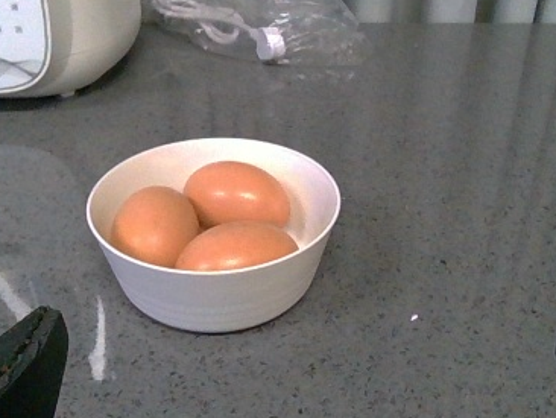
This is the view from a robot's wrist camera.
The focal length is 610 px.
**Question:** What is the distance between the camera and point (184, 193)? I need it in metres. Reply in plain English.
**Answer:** Point (184, 193) sits 0.317 m from the camera.

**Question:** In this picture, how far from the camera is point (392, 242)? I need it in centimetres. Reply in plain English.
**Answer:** Looking through the camera, point (392, 242) is about 33.9 cm away.

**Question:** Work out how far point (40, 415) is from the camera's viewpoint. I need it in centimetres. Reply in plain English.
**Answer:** Measured from the camera, point (40, 415) is 8.9 cm away.

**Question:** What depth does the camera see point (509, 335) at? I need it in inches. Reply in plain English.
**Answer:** The estimated depth of point (509, 335) from the camera is 11.0 in.

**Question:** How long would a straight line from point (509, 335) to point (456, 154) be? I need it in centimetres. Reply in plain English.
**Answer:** Taking depth into account, point (509, 335) and point (456, 154) are 17.9 cm apart.

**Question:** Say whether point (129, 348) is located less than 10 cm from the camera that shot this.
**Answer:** no

